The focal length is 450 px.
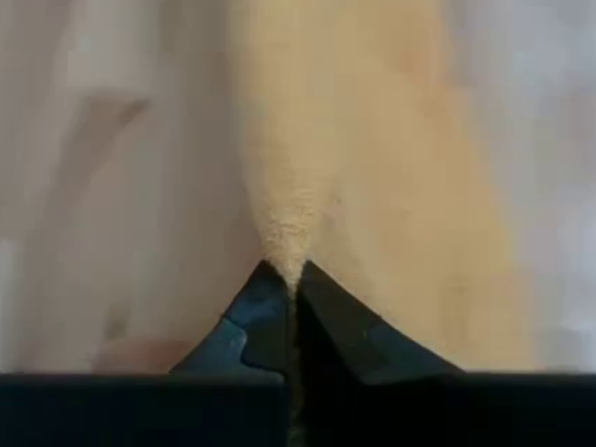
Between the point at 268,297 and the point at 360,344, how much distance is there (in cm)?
2.2

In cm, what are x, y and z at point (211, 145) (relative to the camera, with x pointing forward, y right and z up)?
(20.4, -4.0, 3.6)

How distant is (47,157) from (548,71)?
0.994ft

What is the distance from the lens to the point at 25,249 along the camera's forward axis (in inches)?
6.49

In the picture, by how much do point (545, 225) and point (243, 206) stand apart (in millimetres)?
183

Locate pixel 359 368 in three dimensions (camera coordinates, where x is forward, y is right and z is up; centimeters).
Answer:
(6.3, 0.8, -2.0)

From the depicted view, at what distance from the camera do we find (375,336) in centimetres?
7.1

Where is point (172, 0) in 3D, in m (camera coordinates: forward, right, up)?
(0.210, -0.060, 0.108)

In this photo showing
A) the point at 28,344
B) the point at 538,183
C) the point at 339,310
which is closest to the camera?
the point at 339,310

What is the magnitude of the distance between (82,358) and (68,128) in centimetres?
9.5

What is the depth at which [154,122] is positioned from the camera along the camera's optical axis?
195mm

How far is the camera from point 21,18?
18.1cm

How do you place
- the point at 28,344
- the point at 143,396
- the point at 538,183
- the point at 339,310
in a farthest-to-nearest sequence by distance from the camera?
the point at 538,183 → the point at 28,344 → the point at 339,310 → the point at 143,396

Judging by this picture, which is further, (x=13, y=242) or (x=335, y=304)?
(x=13, y=242)

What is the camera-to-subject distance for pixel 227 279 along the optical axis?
0.642 ft

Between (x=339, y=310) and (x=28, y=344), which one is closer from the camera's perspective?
(x=339, y=310)

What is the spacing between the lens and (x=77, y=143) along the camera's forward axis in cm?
18.1

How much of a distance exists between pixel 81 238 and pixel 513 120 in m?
0.25

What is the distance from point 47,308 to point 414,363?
15.1 cm

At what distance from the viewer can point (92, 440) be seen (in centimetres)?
3.4

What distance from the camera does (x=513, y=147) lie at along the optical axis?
0.917ft

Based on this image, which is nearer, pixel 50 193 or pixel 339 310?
pixel 339 310

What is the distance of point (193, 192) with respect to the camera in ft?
0.65
